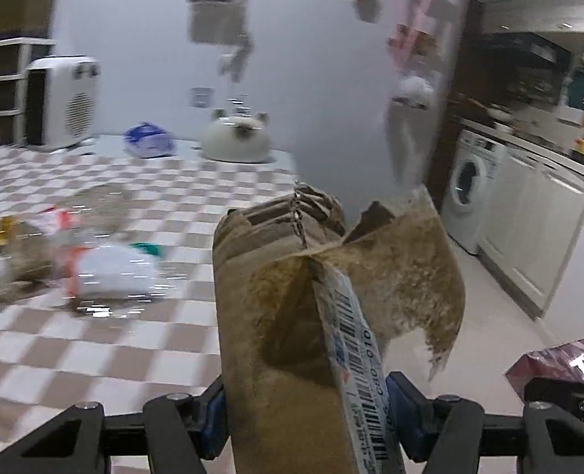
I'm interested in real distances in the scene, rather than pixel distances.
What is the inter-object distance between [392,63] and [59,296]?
1037mm

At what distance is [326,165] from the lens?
119.8 cm

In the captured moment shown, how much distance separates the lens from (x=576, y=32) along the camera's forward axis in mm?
1815

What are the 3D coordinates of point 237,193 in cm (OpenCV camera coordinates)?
(-9.7, -7.8, 73.5)

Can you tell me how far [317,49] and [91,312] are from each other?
3.135ft

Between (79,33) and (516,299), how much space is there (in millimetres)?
2469

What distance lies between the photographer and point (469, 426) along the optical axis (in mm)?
79

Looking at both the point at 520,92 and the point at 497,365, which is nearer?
the point at 497,365

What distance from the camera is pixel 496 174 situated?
2.522 meters

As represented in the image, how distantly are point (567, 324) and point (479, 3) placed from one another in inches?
104.38

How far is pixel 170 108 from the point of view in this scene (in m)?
1.109

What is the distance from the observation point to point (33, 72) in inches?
29.48

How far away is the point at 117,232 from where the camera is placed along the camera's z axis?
1.697ft

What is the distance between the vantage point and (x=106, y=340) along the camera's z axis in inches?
12.78

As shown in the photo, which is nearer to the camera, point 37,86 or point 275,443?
point 275,443

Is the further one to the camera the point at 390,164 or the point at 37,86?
the point at 390,164

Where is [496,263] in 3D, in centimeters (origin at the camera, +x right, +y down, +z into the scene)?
(131.1, 14.9, 244.5)
